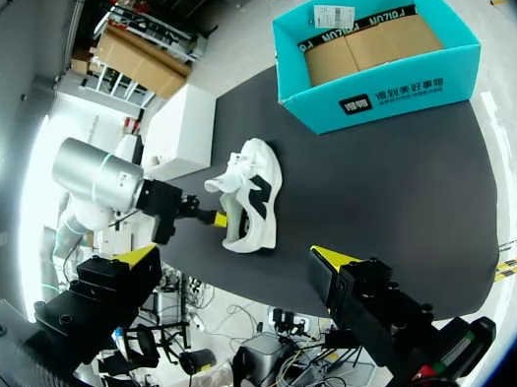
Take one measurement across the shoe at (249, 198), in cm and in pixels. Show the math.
Real size ≈ 23.7 cm
Edges: (235, 153), (264, 247)
Size in the image = √((264 − 235)² + (247 − 153)²) = 98 px
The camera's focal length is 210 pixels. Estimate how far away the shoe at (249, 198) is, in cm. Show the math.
Distance = focal length × real size / size in the image = 210 × 23.7 / 98 = 50.8 cm
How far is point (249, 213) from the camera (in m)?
0.443
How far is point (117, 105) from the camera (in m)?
4.414
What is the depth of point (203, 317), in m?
1.672
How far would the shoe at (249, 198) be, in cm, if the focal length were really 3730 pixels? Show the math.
Distance = focal length × real size / size in the image = 3730 × 23.7 / 98 = 902.1 cm
